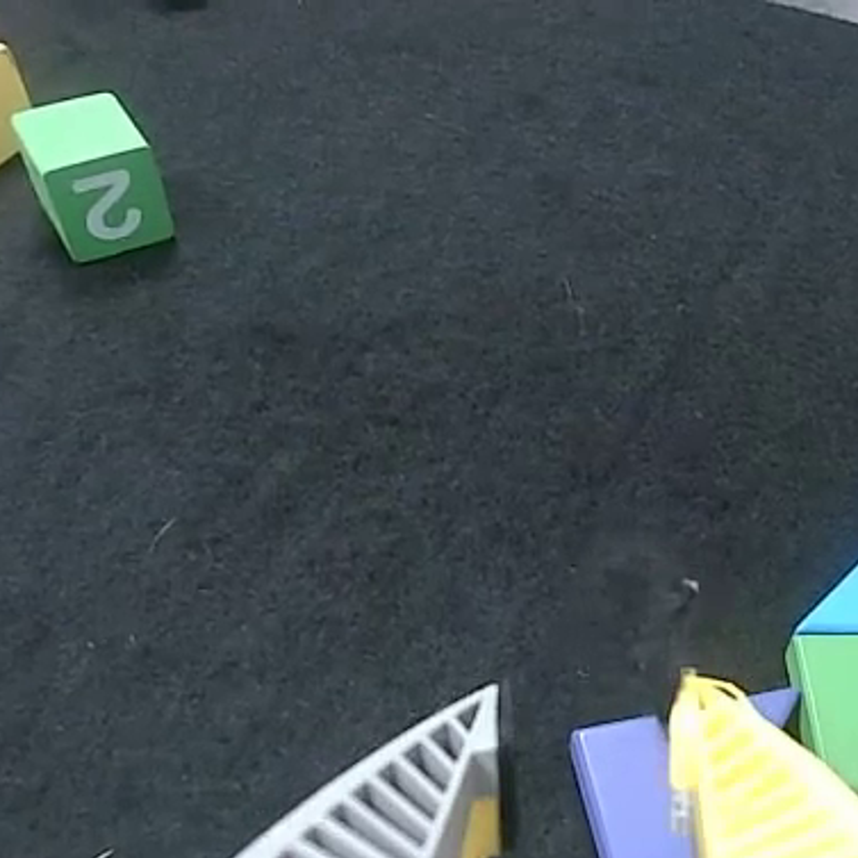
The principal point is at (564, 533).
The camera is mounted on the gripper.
Question: What are the coordinates, in meters, of the purple triangle in a camera-centered frame with axes x right, y up, z forward?
Answer: [0.012, -0.054, 0.179]

